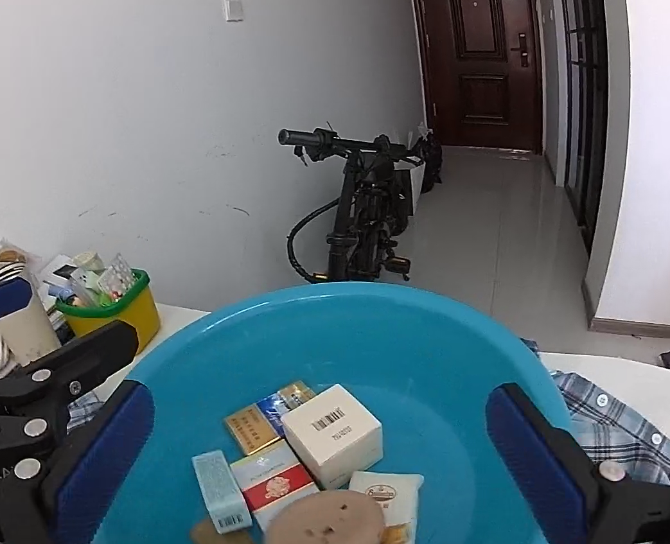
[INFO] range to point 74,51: 62.0 cm.
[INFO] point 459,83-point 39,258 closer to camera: Point 39,258.
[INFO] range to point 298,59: 148.2 cm.
